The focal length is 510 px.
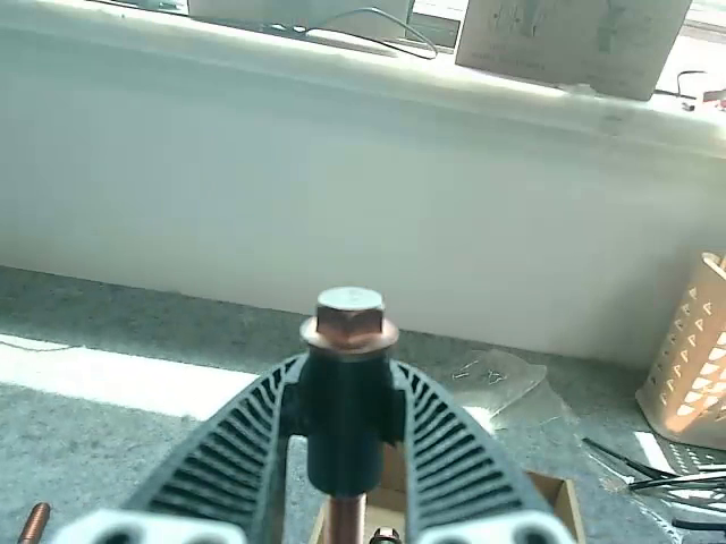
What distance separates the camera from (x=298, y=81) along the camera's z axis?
432 millimetres

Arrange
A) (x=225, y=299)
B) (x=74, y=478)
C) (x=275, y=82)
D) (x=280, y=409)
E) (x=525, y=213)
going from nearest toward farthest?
(x=280, y=409)
(x=74, y=478)
(x=275, y=82)
(x=525, y=213)
(x=225, y=299)

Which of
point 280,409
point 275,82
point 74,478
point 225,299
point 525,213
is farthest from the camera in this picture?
point 225,299

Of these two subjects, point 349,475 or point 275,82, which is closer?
point 349,475

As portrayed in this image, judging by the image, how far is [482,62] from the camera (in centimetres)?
47.6

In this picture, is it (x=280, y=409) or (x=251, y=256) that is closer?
(x=280, y=409)

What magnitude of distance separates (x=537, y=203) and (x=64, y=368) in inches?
17.60

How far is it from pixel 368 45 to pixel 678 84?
34.0 cm

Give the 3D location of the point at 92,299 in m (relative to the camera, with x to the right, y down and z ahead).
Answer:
(-0.289, 0.027, 0.524)

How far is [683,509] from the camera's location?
1.300ft

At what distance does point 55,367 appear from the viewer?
427 millimetres

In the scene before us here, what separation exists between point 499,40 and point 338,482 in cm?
45.1

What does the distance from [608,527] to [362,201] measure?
1.118ft

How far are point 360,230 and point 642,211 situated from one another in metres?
0.275

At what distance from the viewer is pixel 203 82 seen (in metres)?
0.461

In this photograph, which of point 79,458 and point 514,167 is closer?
point 79,458

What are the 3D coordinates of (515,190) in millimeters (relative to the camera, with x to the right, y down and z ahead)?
(134, -79, 494)

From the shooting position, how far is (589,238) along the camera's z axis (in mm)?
512

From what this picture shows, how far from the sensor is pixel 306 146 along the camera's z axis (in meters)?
0.482

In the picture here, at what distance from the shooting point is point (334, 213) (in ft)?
1.676

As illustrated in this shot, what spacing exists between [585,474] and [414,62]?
0.365 meters

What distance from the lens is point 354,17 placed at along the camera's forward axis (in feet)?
1.394

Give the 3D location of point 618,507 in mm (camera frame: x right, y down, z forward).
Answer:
(184, 178, 390)
